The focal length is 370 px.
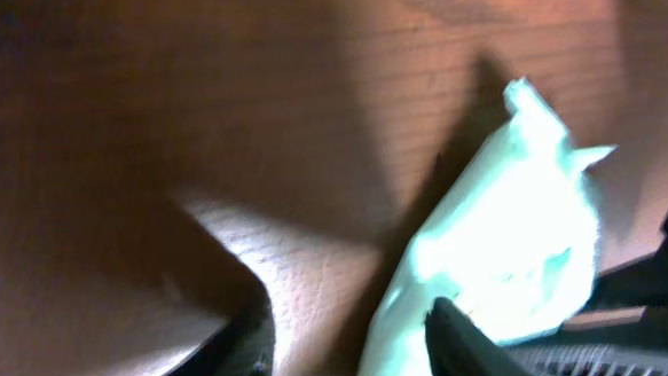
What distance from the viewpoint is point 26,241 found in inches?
2.64

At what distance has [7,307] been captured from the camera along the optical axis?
2.74 inches

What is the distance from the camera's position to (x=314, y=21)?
76 millimetres

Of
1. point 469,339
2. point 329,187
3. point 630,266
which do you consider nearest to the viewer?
point 469,339

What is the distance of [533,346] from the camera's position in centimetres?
12.2

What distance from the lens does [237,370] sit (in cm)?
7.1

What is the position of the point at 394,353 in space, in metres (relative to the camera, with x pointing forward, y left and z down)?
(0.105, -0.017, 0.047)

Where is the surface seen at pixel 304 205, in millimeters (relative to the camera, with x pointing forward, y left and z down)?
(91, 7, 4)

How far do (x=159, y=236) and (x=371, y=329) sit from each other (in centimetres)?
7.0

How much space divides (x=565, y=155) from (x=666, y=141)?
0.126 m

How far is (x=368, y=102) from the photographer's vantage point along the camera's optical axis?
89mm

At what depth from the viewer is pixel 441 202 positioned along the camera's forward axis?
0.348ft

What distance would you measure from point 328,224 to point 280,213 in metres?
0.014

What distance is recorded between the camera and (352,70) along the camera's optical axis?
0.274ft

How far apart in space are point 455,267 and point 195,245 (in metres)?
0.068

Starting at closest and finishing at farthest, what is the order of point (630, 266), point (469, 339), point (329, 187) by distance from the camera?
point (469, 339) → point (329, 187) → point (630, 266)

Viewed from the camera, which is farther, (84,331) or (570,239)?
(570,239)

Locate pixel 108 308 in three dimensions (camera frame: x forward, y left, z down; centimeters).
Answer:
(7.8, 4.7, 2.5)

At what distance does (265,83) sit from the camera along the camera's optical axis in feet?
0.249

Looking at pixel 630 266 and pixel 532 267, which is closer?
pixel 532 267

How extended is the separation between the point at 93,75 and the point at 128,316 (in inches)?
1.98

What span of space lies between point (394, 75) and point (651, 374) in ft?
0.417
